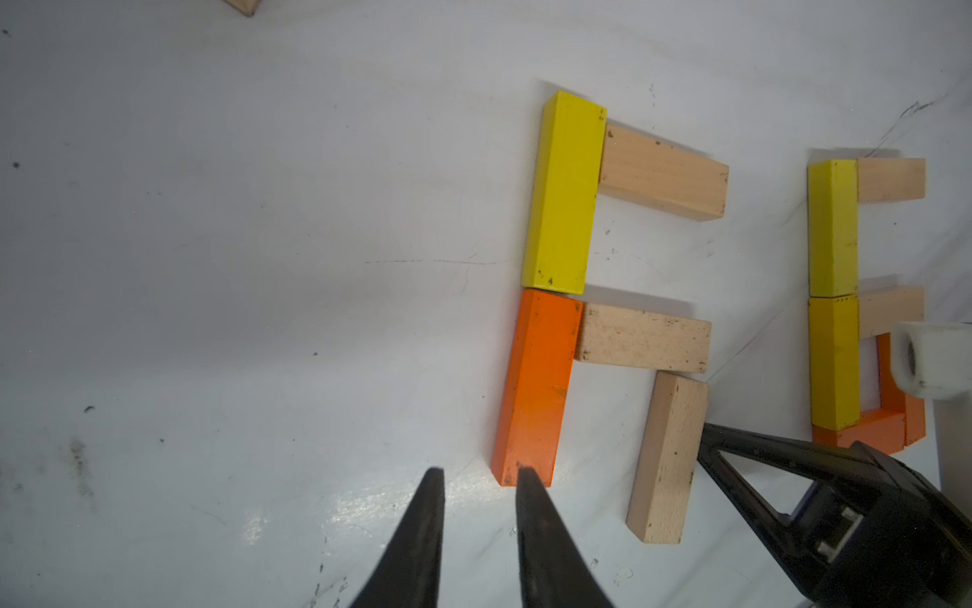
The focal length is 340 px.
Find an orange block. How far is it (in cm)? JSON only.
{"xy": [548, 324], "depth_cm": 16.5}
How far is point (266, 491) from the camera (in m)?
0.142
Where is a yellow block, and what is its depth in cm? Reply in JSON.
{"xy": [575, 119], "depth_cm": 16.4}
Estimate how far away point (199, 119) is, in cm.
13.0
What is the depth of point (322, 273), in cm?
14.6
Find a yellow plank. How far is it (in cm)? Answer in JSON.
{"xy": [835, 364], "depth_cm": 23.8}
